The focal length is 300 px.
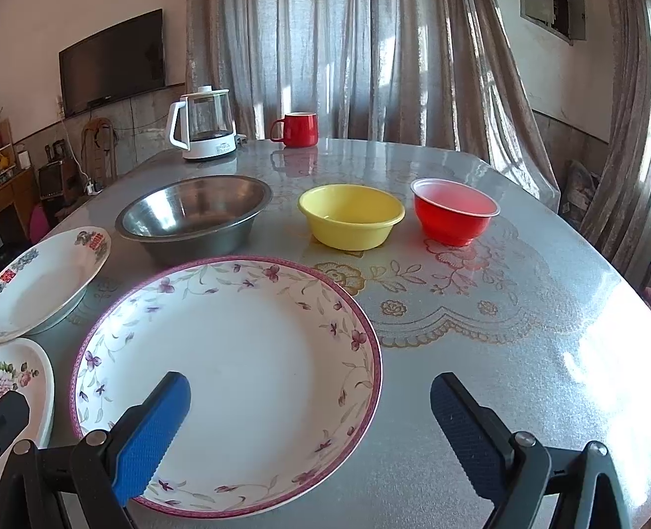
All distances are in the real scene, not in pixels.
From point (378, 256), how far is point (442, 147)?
1.658m

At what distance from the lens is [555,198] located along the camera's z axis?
1.577 m

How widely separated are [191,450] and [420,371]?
0.519 feet

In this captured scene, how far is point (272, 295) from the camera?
245 mm

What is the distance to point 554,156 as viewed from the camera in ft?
6.233

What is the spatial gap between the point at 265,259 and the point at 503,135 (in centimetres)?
188.3

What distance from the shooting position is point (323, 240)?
32.5cm

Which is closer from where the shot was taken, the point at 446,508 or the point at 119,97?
the point at 446,508

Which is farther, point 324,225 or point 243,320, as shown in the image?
point 324,225

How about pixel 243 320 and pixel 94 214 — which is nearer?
pixel 243 320

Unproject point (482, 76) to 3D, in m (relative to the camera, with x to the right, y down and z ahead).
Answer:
(0.930, -1.115, 1.360)

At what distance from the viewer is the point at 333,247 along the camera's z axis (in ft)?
1.065

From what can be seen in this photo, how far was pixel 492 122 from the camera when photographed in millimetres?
1480

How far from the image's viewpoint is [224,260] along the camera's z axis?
0.251 m

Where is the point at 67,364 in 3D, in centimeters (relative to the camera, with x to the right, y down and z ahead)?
(-21.1, 7.8, 17.1)

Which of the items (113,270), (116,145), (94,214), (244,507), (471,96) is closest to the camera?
(244,507)

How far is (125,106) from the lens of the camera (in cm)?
162.6

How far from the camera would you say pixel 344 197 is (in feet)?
1.219

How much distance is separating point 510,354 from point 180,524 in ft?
0.849

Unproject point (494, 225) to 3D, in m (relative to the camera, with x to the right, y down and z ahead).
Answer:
(0.257, -0.062, 0.409)

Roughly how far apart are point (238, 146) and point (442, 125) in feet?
4.469

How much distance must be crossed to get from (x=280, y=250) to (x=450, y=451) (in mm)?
247

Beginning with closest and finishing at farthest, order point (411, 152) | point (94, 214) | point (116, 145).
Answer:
point (94, 214) → point (411, 152) → point (116, 145)
